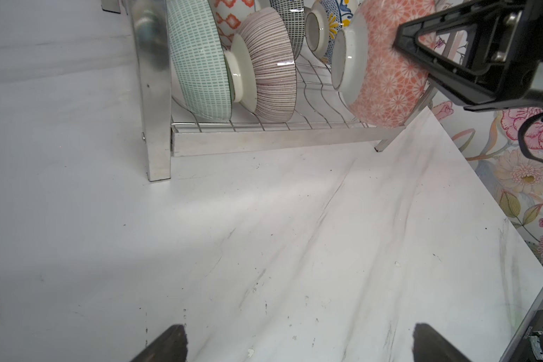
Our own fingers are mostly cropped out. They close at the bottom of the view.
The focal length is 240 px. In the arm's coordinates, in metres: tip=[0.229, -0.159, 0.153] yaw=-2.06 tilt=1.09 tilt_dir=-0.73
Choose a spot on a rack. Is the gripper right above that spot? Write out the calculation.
Rack: pixel (176, 133)
Where the gripper would land: (228, 356)
Error right in the picture ≈ -0.081 m
Error up in the picture ≈ 0.148 m
Picture right, in the arm's axes = (cos(yaw), sin(yaw)) = (cos(-2.06), sin(-2.06)) = (-0.470, -0.883)
Picture up, in the arm's axes = (-sin(yaw), cos(yaw)) = (0.883, -0.470)
Move = error right * picture right + error up * picture up = -0.081 * (-0.470, -0.883) + 0.148 * (0.883, -0.470) = (0.169, 0.002) m
Target = tip + move = (0.229, -0.159) + (0.169, 0.002) = (0.398, -0.157) m
Length of the move = sqrt(0.169^2 + 0.002^2) = 0.169 m
Lined up (within 0.02 m)? 0.169 >= 0.02, so no
